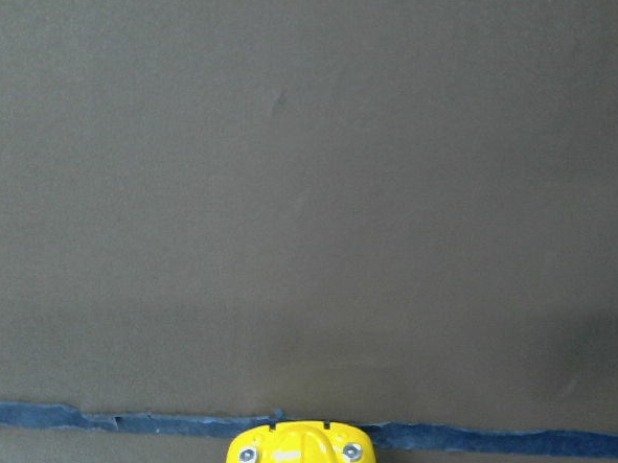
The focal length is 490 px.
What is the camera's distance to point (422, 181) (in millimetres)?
154

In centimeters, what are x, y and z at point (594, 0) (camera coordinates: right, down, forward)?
(8.7, -7.0, 14.7)

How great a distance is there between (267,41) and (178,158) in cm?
4.5

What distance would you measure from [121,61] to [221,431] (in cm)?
12.4

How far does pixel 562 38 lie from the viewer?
0.148 metres

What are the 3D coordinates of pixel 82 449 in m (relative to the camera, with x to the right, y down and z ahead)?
(-0.077, 0.075, 0.165)

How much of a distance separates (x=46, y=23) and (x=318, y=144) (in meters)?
0.091

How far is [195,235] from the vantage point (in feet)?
0.513

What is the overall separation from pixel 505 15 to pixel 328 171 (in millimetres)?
71

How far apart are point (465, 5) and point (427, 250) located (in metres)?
0.076

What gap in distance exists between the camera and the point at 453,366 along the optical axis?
0.161 meters

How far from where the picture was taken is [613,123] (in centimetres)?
15.1

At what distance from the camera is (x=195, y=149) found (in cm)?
15.3

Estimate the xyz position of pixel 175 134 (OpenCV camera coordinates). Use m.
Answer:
(-0.042, -0.030, 0.153)

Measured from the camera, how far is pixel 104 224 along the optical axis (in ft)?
0.513

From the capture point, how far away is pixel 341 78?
0.494 ft

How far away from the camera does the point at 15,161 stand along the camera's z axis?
0.506ft
